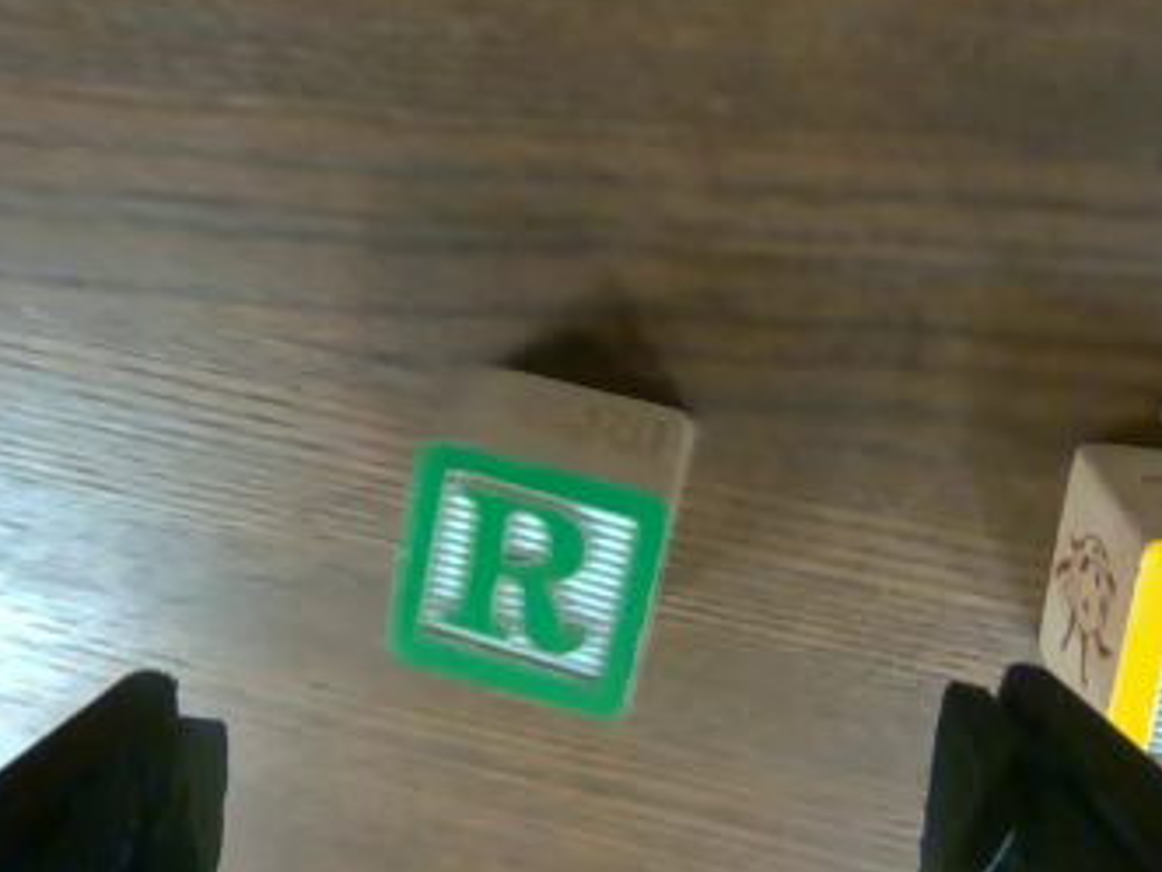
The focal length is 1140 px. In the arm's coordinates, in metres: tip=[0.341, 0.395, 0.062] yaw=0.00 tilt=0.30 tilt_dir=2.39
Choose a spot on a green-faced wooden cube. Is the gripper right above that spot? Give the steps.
Green-faced wooden cube: at (551, 471)
Going straight down, the gripper lands at: (588, 559)
Gap right in the image ≈ -0.004 m
Gap up in the image ≈ 0.010 m
Image right, in the arm's axes = (cos(yaw), sin(yaw)) = (cos(0.00), sin(0.00)) = (1.000, 0.000)
Image up, in the arm's axes = (-sin(yaw), cos(yaw)) = (0.000, 1.000)
Move = gap right * image right + gap up * image up = -0.004 * (1.000, 0.000) + 0.010 * (0.000, 1.000) = (-0.004, 0.010) m
Target = tip + move = (0.341, 0.395) + (-0.004, 0.010) = (0.337, 0.405) m
Length of the move = sqrt((-0.004)^2 + 0.010^2) = 0.011 m
Lined up (within 0.02 m)? 0.011 < 0.02, so yes
